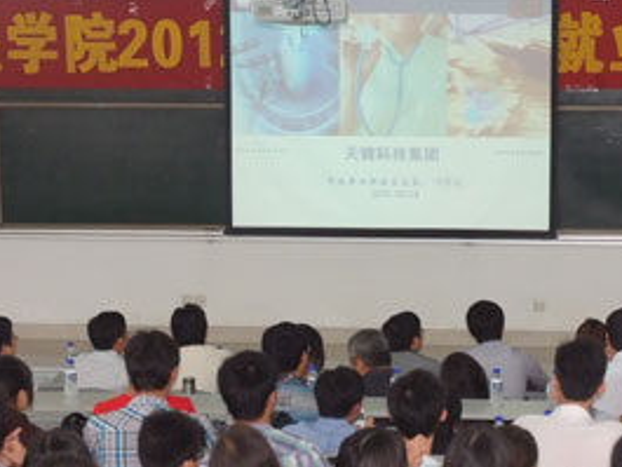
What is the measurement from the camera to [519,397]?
7390 mm

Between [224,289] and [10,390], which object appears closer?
[10,390]

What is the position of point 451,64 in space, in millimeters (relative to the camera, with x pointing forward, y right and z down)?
(10784, 917, -1099)

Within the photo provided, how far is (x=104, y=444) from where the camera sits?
5820 millimetres

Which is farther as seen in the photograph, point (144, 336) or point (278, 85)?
point (278, 85)

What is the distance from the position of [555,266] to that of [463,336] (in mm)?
780

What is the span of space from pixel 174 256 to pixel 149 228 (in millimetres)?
259

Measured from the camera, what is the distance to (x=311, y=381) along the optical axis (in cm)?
709

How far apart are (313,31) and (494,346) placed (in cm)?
399

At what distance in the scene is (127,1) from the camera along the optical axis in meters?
10.6

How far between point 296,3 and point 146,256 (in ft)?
11.6

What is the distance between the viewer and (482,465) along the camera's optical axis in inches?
164

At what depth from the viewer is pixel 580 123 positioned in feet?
35.4

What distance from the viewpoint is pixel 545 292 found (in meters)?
11.0

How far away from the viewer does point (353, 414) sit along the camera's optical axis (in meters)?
5.92

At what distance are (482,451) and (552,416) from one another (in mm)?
1378

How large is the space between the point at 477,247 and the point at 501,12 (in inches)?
61.6

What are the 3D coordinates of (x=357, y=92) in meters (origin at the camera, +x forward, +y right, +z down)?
(10.91, 0.31, -0.92)

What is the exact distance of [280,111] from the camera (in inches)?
432

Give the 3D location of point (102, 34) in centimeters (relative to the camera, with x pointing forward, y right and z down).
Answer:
(1063, -131, -126)

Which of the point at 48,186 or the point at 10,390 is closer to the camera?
the point at 10,390
